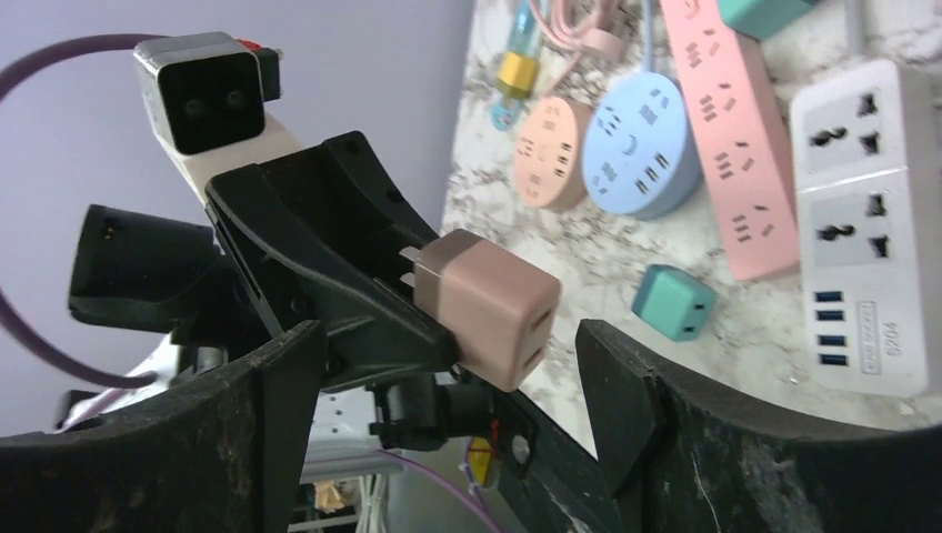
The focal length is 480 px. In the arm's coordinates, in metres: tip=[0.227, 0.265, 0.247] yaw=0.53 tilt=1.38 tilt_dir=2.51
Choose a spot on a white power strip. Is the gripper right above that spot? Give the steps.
White power strip: at (868, 182)
Going straight down, the gripper lands at: (481, 330)
Gap right in the image ≈ 0.032 m
Gap up in the image ≈ 0.075 m
Image right, in the arm's axes = (cos(yaw), sin(yaw)) = (cos(0.53), sin(0.53)) = (0.863, 0.506)
Image up, in the arm's axes = (-sin(yaw), cos(yaw)) = (-0.506, 0.863)
Move = gap right * image right + gap up * image up = 0.032 * (0.863, 0.506) + 0.075 * (-0.506, 0.863) = (-0.010, 0.081) m
Target = tip + move = (0.227, 0.265) + (-0.010, 0.081) = (0.217, 0.346) m
Distance to move = sqrt((-0.010)^2 + 0.081^2) = 0.082 m
Lined up (within 0.02 m)? 0.082 >= 0.02, so no
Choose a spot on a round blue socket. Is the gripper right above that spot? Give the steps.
Round blue socket: at (642, 172)
Going straight down, the gripper lands at: (481, 330)
Gap right in the image ≈ -0.101 m (measured in the arm's xy plane; from this camera angle, the point appears right of the landing spot)
Gap up in the image ≈ 0.136 m
Image right, in the arm's axes = (cos(yaw), sin(yaw)) = (cos(0.53), sin(0.53)) = (0.863, 0.506)
Image up, in the arm's axes = (-sin(yaw), cos(yaw)) = (-0.506, 0.863)
Move = gap right * image right + gap up * image up = -0.101 * (0.863, 0.506) + 0.136 * (-0.506, 0.863) = (-0.156, 0.066) m
Target = tip + move = (0.227, 0.265) + (-0.156, 0.066) = (0.071, 0.331) m
Distance to move = sqrt((-0.156)^2 + 0.066^2) = 0.169 m
Lined up (within 0.02 m)? 0.169 >= 0.02, so no
